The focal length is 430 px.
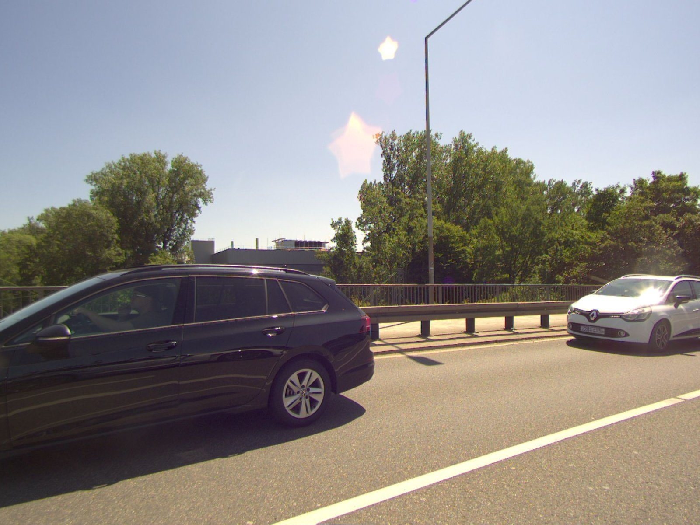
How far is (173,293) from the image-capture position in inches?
153

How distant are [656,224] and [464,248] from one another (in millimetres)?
22615

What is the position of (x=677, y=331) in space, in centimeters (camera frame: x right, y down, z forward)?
(674, 137, 903)

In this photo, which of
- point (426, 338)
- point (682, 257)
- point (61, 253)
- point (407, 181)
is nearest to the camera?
point (426, 338)

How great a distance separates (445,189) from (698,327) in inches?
2221

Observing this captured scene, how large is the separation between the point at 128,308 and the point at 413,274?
1888 inches

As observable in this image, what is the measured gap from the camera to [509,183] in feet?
225

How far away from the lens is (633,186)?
35028mm

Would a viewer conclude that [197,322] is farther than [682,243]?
No

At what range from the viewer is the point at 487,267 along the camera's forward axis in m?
44.1

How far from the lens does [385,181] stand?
7352 centimetres

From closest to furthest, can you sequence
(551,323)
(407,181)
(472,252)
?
(551,323) → (472,252) → (407,181)

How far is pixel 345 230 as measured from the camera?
4391 cm

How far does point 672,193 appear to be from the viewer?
29.9m

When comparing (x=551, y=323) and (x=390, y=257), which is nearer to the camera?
(x=551, y=323)

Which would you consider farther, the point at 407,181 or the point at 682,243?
the point at 407,181

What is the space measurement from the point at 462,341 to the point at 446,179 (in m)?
56.4

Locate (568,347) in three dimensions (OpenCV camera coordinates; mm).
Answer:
(4222, 1576, 8444)

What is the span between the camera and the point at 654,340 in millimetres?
8641

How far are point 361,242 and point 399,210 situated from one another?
6.55m

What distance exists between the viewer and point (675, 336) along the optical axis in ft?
33.1

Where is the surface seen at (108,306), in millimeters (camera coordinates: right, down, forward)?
(-1814, 317, 3187)

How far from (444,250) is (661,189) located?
21.9m
